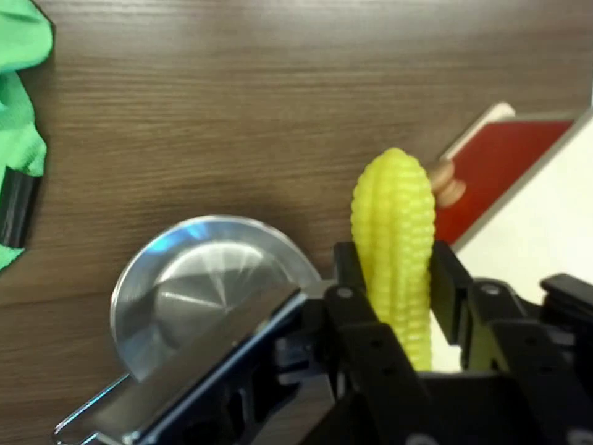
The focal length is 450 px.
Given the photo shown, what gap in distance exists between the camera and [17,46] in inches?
11.16

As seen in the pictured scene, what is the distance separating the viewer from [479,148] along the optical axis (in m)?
0.28

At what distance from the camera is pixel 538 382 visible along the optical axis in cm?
8.2

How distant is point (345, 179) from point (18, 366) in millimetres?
269

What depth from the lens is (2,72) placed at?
0.28 metres

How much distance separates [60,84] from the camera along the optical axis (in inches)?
11.58

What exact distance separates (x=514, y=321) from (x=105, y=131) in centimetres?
27.6

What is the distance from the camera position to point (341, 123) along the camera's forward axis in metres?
0.31

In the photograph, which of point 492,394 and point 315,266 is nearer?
point 492,394

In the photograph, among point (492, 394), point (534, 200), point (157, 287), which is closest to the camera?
point (492, 394)

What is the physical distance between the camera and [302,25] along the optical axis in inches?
11.52

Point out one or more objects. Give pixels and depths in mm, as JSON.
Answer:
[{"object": "yellow corn", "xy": [394, 211], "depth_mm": 156}, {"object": "box", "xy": [585, 229], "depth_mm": 200}]

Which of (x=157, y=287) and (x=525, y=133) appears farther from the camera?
(x=157, y=287)

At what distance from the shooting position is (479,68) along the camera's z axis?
30.5 centimetres

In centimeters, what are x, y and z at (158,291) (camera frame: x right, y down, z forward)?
(-9.7, 4.9, 32.6)

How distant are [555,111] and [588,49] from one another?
1.83 inches

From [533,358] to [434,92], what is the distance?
0.25m

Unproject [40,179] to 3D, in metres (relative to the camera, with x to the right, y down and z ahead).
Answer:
(-0.166, -0.028, 0.305)
